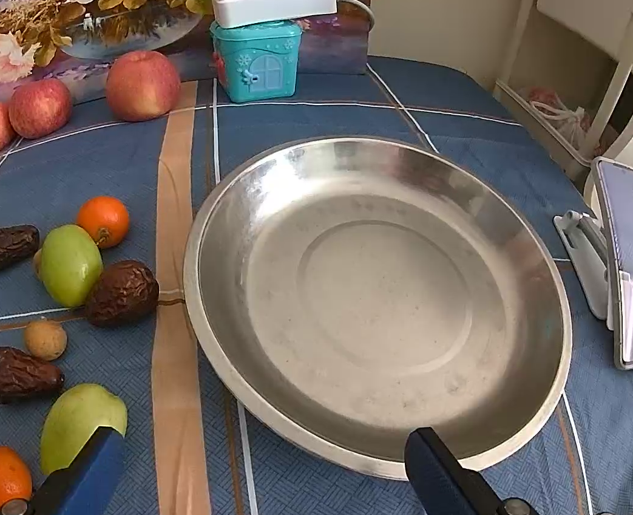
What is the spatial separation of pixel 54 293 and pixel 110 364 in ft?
0.182

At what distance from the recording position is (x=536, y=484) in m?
0.154

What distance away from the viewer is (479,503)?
65 mm

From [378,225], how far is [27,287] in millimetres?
248

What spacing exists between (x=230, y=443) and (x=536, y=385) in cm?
16.7

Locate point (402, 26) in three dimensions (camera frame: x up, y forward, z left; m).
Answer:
(0.346, 0.467, -0.137)

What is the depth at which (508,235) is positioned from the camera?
24.4 centimetres

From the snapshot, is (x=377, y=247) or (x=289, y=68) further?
(x=289, y=68)

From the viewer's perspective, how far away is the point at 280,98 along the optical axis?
0.368 meters

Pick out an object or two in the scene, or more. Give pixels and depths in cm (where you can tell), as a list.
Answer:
- stand (588,272)
- green fruit (76,422): 12.3 cm
- empty steel plate (377,306): 21.7 cm

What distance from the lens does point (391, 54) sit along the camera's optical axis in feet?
1.639

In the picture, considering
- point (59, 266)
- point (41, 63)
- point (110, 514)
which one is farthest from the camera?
point (41, 63)

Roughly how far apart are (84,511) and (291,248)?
0.190 m

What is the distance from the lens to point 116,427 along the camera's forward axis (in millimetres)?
135

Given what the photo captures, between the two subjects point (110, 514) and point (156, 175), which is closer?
point (110, 514)

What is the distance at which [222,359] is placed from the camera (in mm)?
151

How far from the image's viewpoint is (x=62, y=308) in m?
0.191

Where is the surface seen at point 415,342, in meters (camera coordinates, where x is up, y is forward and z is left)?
(-0.047, 0.204, -0.057)
